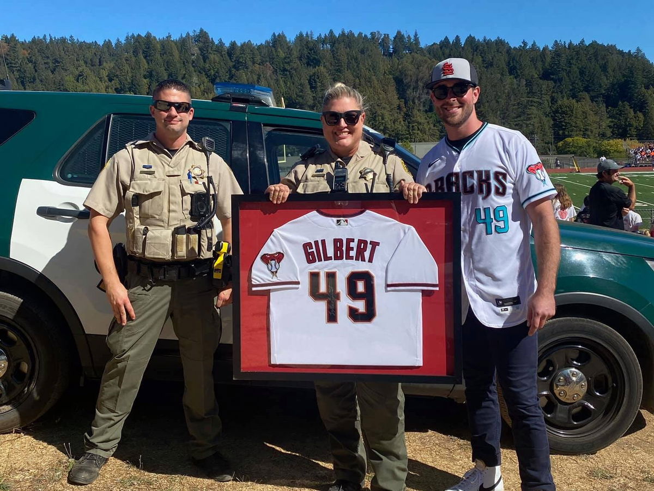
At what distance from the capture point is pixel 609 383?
322 cm

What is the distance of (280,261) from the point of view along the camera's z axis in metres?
2.56

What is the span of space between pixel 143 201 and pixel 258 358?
3.05 ft

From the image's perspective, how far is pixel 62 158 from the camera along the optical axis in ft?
10.7

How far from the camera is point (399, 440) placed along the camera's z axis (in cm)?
262

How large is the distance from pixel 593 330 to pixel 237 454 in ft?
6.85

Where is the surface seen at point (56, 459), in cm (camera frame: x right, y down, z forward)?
(-147, 116, 313)

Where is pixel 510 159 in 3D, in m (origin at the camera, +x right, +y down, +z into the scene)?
(0.78, -0.36, 2.45)

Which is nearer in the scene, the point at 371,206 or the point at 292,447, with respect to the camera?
the point at 371,206

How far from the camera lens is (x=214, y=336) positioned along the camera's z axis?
9.77 feet

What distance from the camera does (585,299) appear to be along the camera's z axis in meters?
3.08

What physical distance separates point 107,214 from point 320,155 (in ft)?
3.46

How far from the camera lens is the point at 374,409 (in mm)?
2561

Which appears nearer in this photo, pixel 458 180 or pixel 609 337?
pixel 458 180

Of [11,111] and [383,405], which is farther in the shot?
[11,111]

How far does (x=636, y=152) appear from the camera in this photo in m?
78.7

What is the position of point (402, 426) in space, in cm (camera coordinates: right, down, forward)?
(34, 82, 261)

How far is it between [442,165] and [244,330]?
1161 millimetres

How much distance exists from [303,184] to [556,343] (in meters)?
1.69

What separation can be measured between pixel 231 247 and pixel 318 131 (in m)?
1.11

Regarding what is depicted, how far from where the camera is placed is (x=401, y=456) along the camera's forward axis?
264cm
